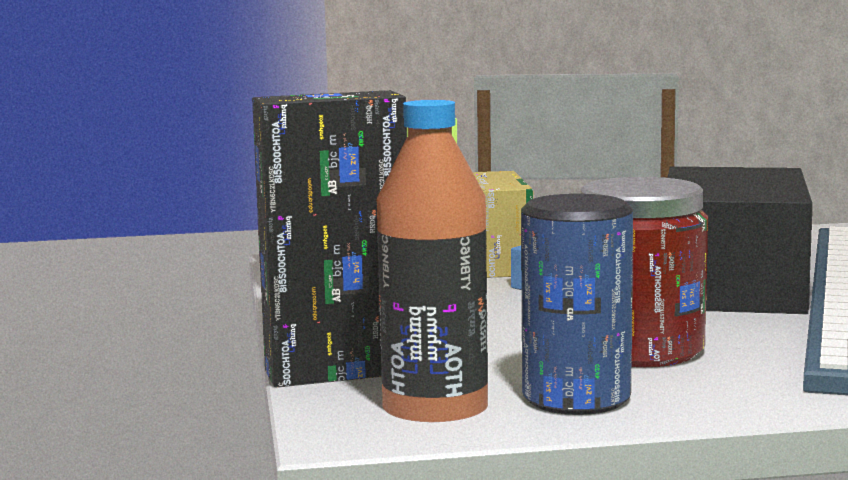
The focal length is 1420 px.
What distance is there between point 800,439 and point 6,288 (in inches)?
168.97

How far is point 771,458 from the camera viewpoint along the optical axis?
0.811 metres

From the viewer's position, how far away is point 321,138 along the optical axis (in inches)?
34.53

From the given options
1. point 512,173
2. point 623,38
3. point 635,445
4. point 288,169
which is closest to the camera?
point 635,445

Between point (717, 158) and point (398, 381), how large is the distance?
391.6cm

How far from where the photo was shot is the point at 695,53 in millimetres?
4623

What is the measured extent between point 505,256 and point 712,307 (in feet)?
0.623

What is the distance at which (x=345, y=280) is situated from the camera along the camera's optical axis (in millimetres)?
900

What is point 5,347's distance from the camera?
161.27 inches

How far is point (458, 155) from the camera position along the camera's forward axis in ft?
2.700

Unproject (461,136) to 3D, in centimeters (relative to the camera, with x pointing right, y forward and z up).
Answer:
(14.9, 565.4, 41.1)

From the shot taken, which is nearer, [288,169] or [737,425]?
[737,425]

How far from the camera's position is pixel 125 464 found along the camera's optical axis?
3.170 m

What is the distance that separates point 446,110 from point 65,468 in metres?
2.541

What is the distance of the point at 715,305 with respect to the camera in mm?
1055

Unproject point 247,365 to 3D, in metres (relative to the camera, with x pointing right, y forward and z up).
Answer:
(-0.480, 3.876, -0.342)
